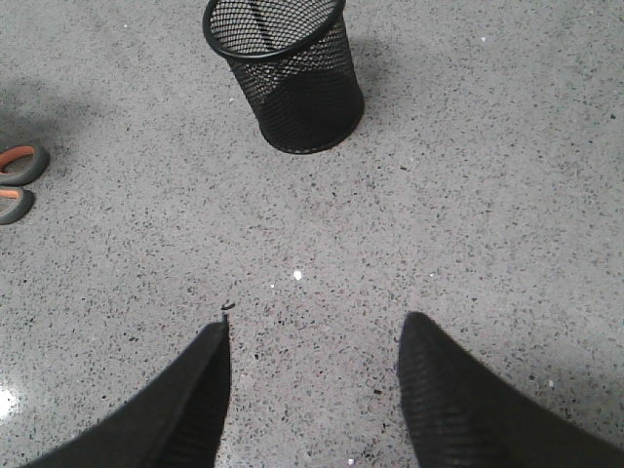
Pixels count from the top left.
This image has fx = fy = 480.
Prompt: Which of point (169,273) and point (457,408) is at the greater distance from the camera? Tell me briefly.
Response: point (169,273)

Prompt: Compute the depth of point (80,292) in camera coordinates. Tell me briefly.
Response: 13 inches or so.

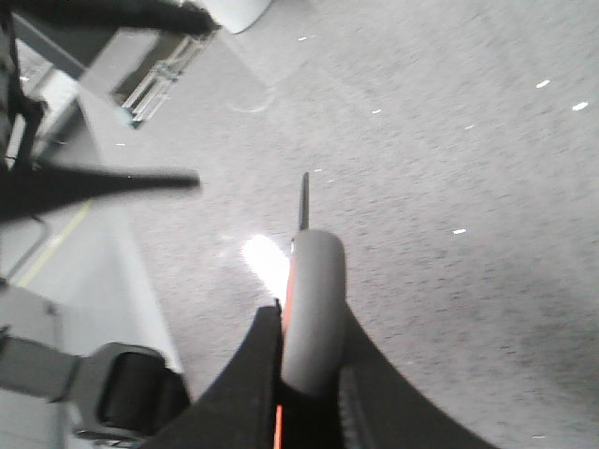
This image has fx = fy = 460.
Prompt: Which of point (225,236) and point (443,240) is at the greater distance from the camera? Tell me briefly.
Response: point (225,236)

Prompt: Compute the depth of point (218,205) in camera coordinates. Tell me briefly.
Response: 26 inches or so.

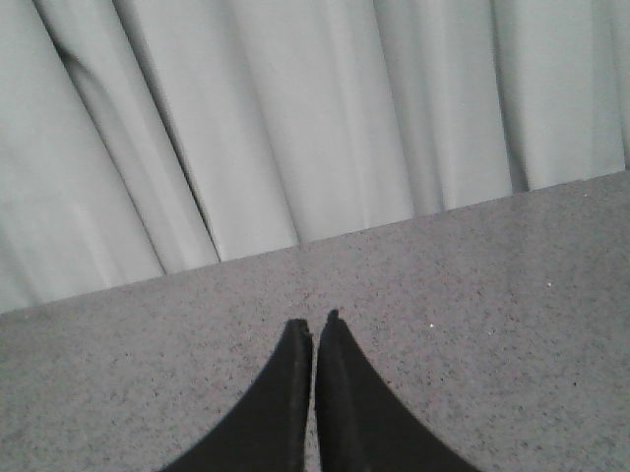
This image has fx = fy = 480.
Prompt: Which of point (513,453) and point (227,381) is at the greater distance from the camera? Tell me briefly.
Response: point (227,381)

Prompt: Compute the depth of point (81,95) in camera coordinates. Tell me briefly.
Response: 22 inches or so.

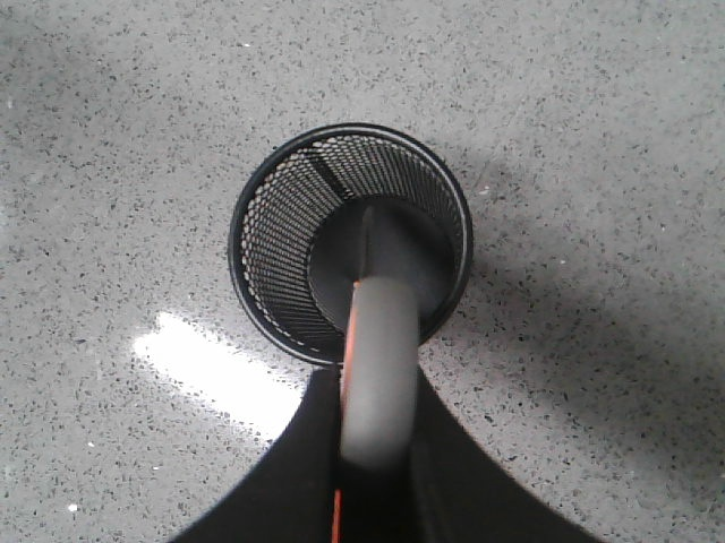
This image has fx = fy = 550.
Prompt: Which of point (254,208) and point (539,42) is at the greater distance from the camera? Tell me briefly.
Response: point (539,42)

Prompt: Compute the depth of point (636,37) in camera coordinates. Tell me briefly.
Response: 12 inches or so.

